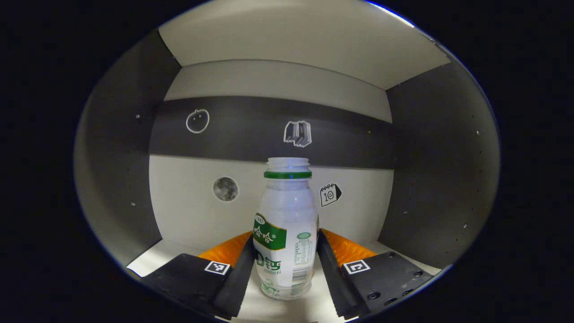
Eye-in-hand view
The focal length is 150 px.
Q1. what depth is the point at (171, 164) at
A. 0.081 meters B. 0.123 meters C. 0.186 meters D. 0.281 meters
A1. C

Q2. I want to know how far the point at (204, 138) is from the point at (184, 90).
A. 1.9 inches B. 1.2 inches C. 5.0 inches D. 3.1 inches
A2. C

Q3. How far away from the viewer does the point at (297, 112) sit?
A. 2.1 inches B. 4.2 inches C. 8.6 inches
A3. C

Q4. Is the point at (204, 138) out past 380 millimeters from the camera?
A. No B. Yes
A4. A

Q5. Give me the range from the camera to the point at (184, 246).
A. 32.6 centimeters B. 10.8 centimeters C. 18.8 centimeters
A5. C

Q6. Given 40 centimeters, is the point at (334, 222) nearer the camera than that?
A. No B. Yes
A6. B

